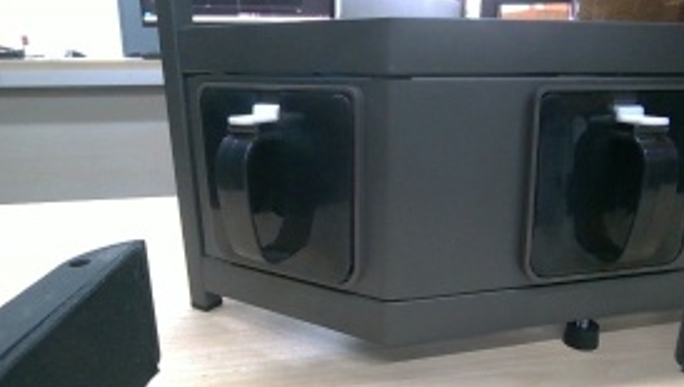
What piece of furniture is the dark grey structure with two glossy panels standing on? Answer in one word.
Table
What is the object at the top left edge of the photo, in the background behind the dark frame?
It is a screen, partly cut off by the top of the photo.
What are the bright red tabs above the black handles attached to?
The tabs are white, not red.
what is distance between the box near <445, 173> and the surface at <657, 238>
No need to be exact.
~7 centimetres
